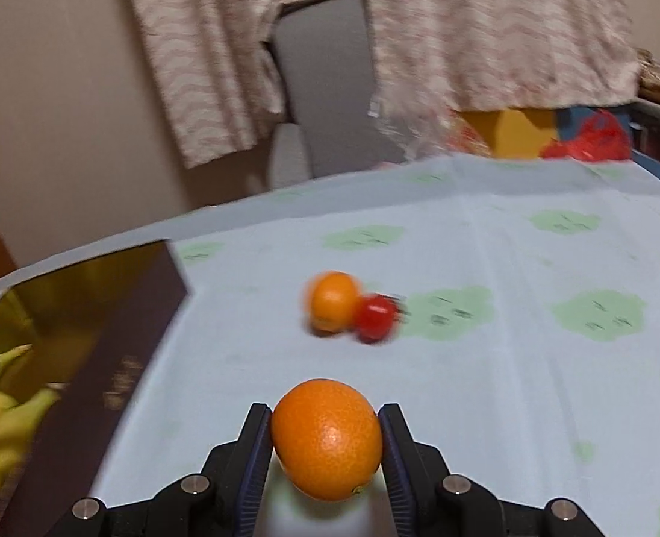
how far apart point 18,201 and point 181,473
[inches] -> 67.3 inches
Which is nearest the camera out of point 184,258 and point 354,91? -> point 184,258
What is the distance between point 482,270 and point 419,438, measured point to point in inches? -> 5.5 inches
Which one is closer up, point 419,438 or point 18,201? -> point 419,438
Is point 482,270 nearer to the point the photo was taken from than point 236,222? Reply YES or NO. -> YES
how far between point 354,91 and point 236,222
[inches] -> 25.8 inches
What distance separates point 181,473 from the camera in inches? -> 6.2 inches
